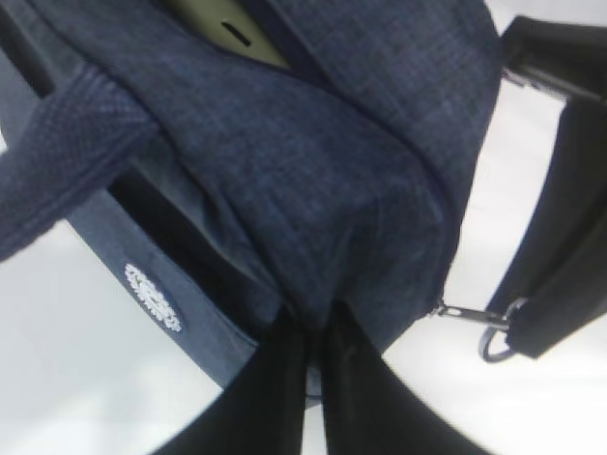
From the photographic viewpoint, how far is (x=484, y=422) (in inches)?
8.90

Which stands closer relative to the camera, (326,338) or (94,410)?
(326,338)

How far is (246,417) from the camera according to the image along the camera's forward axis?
72mm

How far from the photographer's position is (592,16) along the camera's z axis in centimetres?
35.9

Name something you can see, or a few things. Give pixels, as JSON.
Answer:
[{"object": "zipper", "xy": [470, 319]}]

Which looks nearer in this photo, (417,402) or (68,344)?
(417,402)

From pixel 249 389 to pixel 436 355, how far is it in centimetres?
17.7

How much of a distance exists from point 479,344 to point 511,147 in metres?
0.13

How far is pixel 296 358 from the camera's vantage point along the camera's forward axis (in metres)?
0.09

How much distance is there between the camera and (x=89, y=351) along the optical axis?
0.732 ft

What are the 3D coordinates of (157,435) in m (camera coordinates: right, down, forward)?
(-0.063, 0.089, 0.209)

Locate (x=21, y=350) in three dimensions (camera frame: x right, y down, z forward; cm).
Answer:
(-12.8, 5.6, 22.1)

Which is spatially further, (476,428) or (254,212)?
(476,428)

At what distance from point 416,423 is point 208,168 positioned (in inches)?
2.37

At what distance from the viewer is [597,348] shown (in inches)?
9.71

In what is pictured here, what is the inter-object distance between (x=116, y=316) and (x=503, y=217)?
0.704 ft

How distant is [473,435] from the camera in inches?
8.80

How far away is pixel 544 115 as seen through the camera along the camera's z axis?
0.31m
